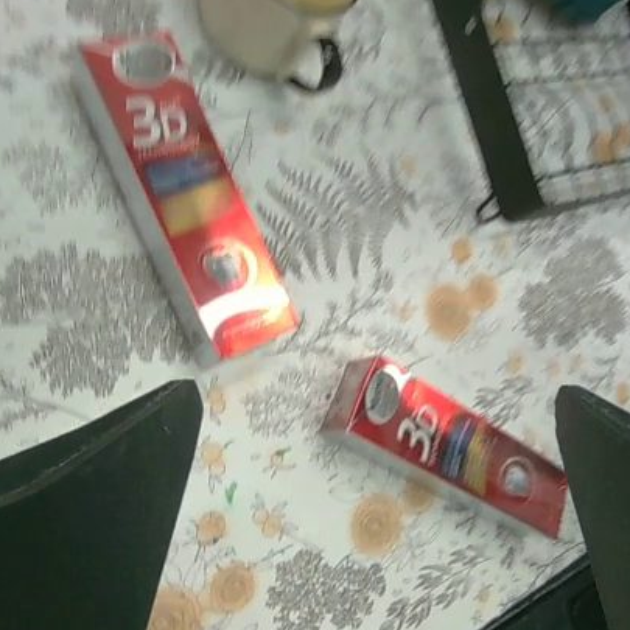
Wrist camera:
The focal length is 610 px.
how far sideways is the cream mug located at (274, 0) from the tool tip
Answer in cm. left by 6.4 centimeters
What's the approach distance from the fingertips to the cream mug located at (274, 0)? Answer in cm. 29.4 centimeters
Is the fingertip distance to the red carton located at (399, 420) shorter than 43 centimeters? yes
